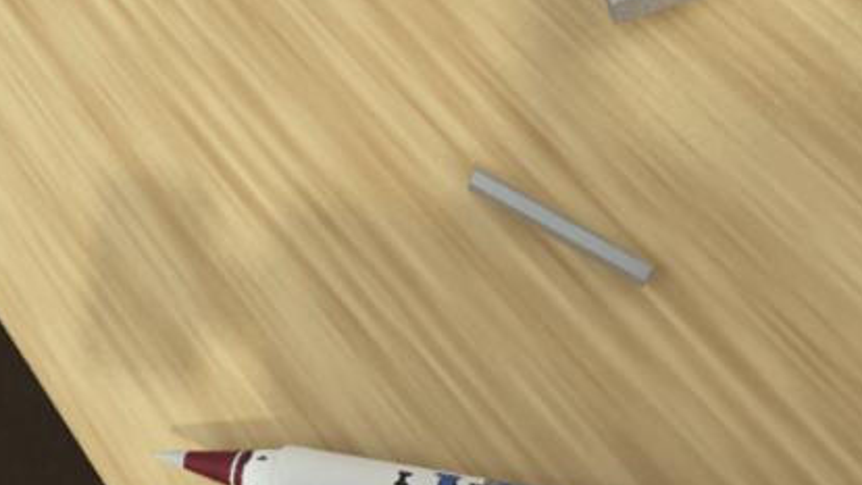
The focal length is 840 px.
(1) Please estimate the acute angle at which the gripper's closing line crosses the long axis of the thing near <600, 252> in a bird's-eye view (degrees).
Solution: 31 degrees
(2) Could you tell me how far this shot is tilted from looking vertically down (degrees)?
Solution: 18 degrees
